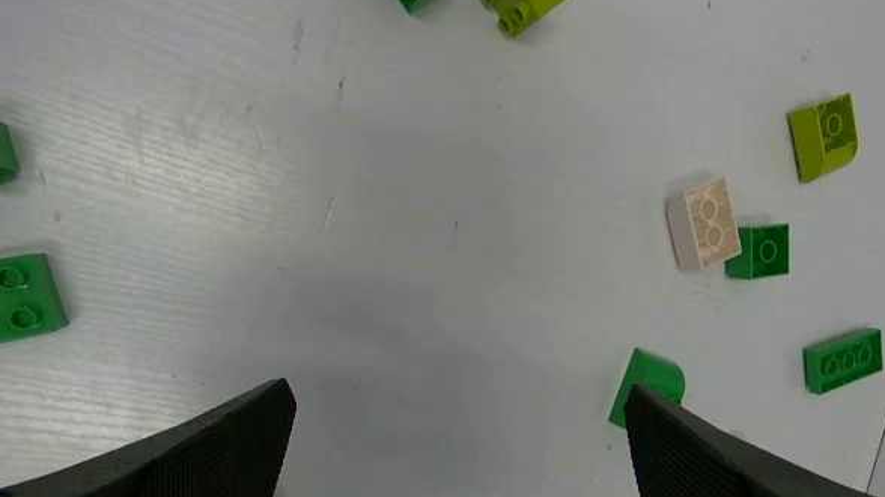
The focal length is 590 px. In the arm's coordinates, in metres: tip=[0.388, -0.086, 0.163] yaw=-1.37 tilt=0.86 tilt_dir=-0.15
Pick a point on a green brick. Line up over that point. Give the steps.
Green brick: pixel (837, 362)
Going straight down, the gripper lands at: (355, 331)
Offset right in the picture ~ 0.327 m
Offset up in the picture ~ -0.030 m
Picture right, in the arm's axes = (cos(yaw), sin(yaw)) = (cos(-1.37), sin(-1.37)) = (0.199, -0.980)
Picture up, in the arm's axes = (-sin(yaw), cos(yaw)) = (0.980, 0.199)
Move = offset right * picture right + offset up * picture up = 0.327 * (0.199, -0.980) + (-0.030) * (0.980, 0.199) = (0.036, -0.326) m
Target = tip + move = (0.388, -0.086) + (0.036, -0.326) = (0.424, -0.412) m
Length of the move = sqrt(0.036**2 + (-0.326)**2) = 0.328 m
Lined up already (within 0.02 m)? 0.328 >= 0.02, so no
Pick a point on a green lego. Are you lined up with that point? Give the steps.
Green lego: pixel (824, 128)
Going straight down, the gripper lands at: (355, 331)
Offset right in the picture ~ 0.284 m
Offset up in the picture ~ 0.120 m
Picture right, in the arm's axes = (cos(yaw), sin(yaw)) = (cos(-1.37), sin(-1.37)) = (0.199, -0.980)
Picture up, in the arm's axes = (-sin(yaw), cos(yaw)) = (0.980, 0.199)
Move = offset right * picture right + offset up * picture up = 0.284 * (0.199, -0.980) + 0.120 * (0.980, 0.199) = (0.174, -0.254) m
Target = tip + move = (0.388, -0.086) + (0.174, -0.254) = (0.562, -0.340) m
Length of the move = sqrt(0.174**2 + (-0.254)**2) = 0.308 m
Lined up (within 0.02 m)? 0.308 >= 0.02, so no
